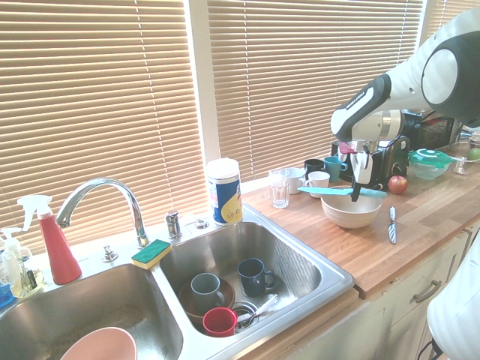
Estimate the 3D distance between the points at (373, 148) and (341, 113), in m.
0.193
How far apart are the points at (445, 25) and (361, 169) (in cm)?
42.9
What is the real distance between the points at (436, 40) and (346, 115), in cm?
26.6
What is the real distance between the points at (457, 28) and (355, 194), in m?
0.584
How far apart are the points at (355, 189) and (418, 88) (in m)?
0.452
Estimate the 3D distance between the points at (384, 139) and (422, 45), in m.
0.293
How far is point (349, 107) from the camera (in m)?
0.707
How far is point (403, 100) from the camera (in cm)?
57.5
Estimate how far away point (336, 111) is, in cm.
77.2
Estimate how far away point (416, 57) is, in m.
0.516
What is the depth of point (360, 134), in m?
0.754
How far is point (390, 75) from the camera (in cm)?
58.4
